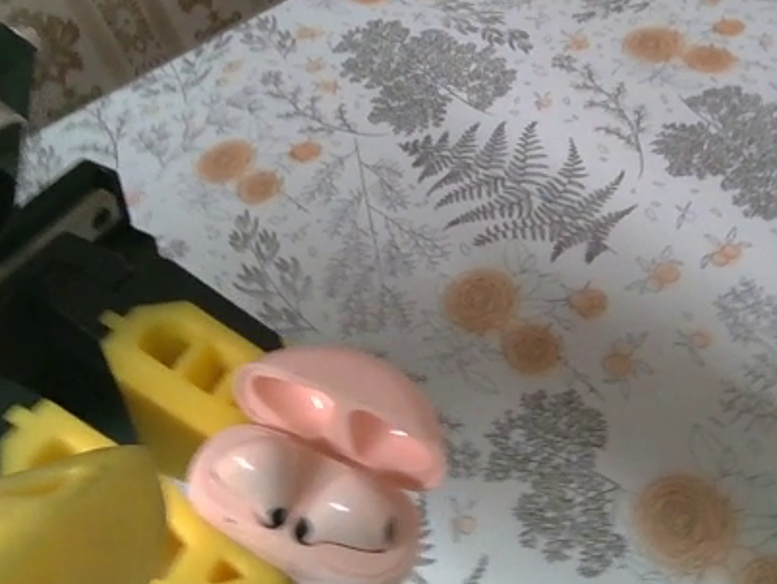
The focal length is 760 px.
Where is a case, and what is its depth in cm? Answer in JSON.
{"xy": [312, 482], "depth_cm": 14.9}
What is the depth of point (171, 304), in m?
0.17
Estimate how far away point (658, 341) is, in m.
0.37
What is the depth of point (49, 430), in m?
0.14
